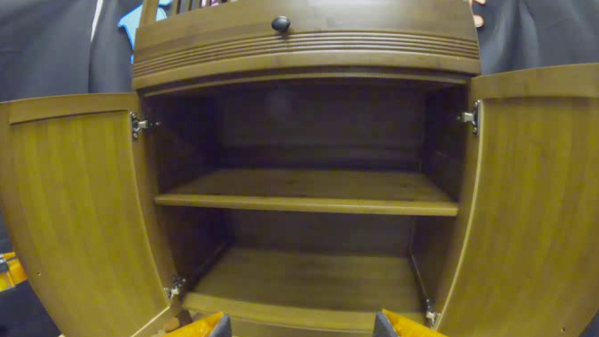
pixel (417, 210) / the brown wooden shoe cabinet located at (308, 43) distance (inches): 13
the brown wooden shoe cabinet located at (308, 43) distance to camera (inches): 15
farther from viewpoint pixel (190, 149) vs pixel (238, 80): pixel (190, 149)
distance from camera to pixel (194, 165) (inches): 26
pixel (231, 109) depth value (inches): 31
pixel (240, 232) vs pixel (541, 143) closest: pixel (541, 143)
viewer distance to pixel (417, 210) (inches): 16
